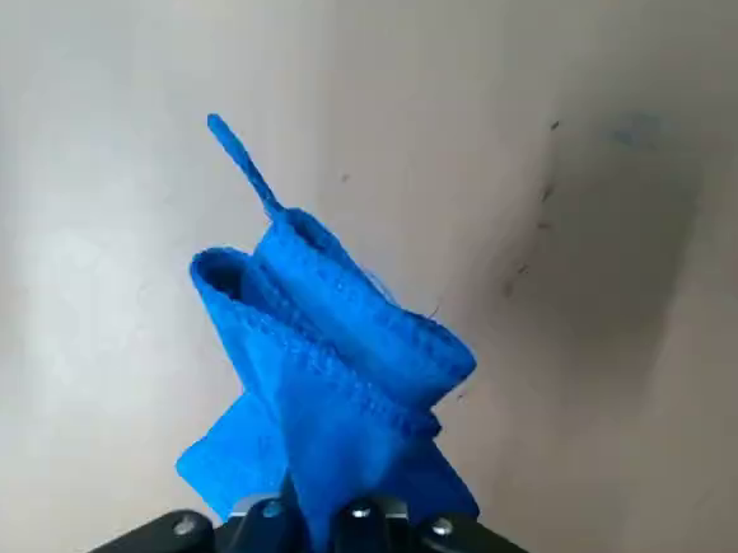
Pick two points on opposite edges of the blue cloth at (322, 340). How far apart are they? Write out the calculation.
Actual size ≈ 6.2 cm
Edges: (219, 333), (468, 350)
Size in the image = √((468 - 219)² + (350 - 333)²) = 250 px
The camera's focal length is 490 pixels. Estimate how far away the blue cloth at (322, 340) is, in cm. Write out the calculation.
Distance = focal length · actual size / size in the image = 490 · 6.2 / 250 = 12.2 cm
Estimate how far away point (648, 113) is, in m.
0.268
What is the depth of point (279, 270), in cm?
12.5
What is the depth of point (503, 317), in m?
0.303
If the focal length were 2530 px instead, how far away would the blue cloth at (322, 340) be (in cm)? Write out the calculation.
Distance = focal length · actual size / size in the image = 2530 · 6.2 / 250 = 62.7 cm
